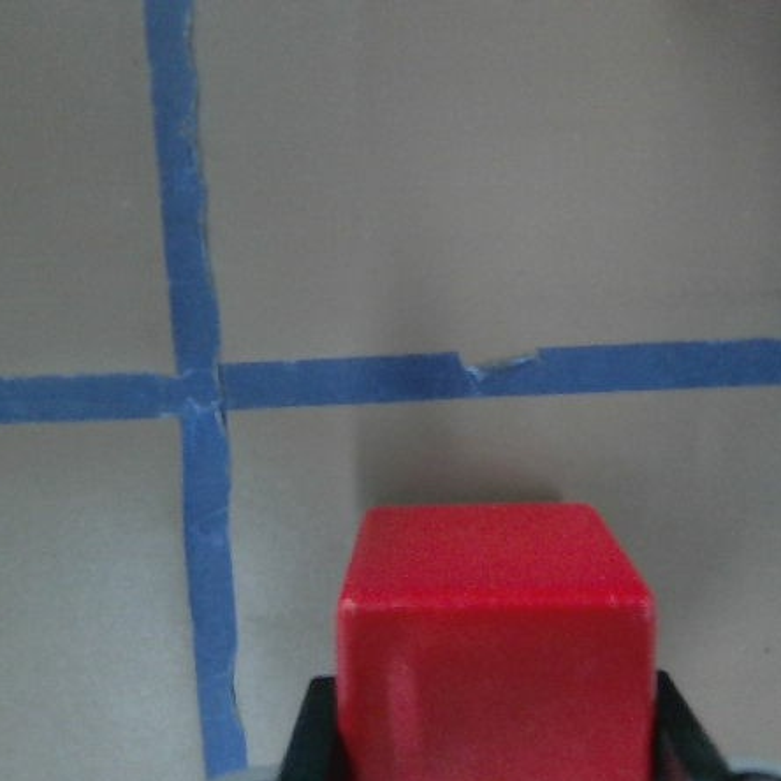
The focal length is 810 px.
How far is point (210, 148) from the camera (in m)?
0.163
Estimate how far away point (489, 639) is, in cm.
12.6
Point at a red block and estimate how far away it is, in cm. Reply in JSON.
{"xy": [498, 628], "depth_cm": 12.6}
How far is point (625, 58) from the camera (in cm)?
15.9
